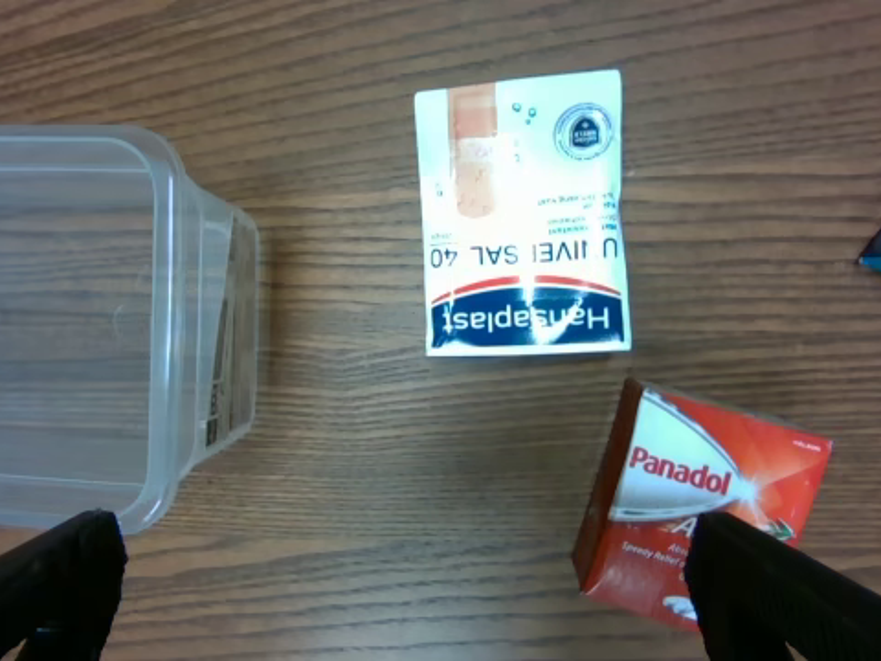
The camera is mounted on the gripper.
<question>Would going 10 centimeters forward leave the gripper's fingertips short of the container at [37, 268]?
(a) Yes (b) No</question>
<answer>(a)</answer>
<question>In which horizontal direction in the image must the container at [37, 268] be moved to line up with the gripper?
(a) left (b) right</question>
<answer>(b)</answer>
